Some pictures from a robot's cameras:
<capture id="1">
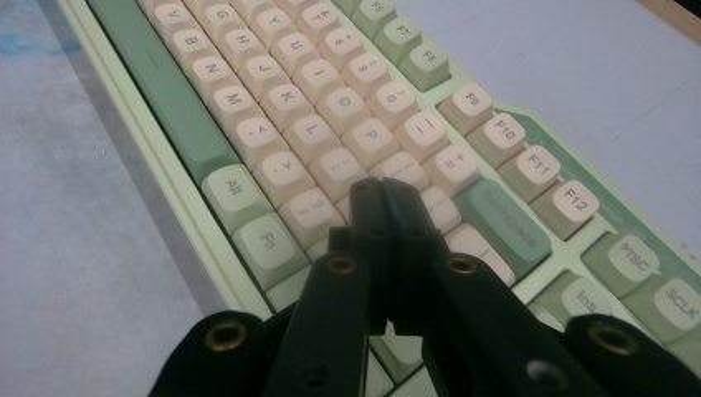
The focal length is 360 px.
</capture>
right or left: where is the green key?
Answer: right
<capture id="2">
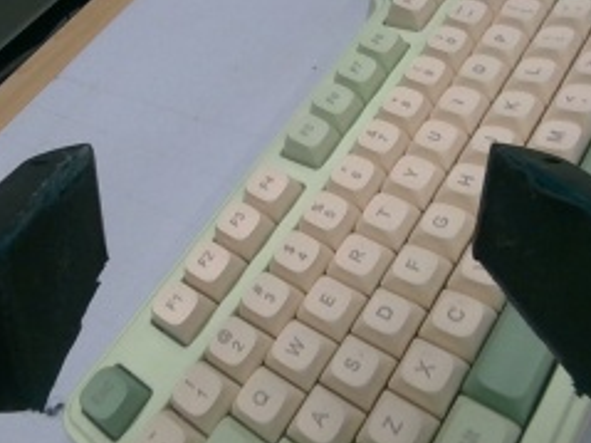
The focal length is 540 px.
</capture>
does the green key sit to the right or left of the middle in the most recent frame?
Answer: left
